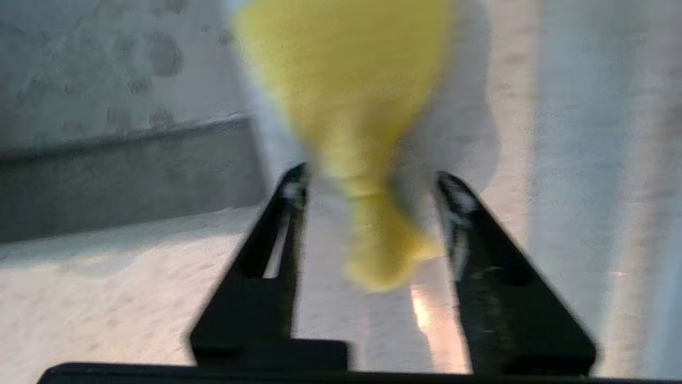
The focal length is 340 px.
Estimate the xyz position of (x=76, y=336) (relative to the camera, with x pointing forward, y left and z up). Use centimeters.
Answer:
(15.5, 12.0, -6.4)

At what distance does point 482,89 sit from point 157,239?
141 millimetres

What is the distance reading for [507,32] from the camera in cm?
11.8

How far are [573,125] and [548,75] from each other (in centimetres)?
2.2

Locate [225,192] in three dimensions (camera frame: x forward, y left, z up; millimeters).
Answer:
(139, 47, 1)

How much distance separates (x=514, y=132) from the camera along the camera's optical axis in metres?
0.13

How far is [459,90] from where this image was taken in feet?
0.41

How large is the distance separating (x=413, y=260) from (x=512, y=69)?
8.2 centimetres

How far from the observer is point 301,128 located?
0.11 metres

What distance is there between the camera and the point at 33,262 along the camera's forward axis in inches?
5.64

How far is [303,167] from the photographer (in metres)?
0.13

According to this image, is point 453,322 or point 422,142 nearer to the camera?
point 422,142

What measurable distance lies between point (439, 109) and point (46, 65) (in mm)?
144

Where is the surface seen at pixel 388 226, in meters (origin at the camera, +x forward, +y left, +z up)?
(0.126, -0.018, -0.012)

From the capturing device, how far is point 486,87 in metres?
0.12

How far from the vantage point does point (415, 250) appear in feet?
0.45

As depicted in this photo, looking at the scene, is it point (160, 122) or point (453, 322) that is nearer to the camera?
point (160, 122)

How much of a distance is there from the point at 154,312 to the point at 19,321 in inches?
2.27

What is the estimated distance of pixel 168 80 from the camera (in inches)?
4.94

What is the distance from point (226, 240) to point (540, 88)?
136mm

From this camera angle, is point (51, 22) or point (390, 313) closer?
point (51, 22)
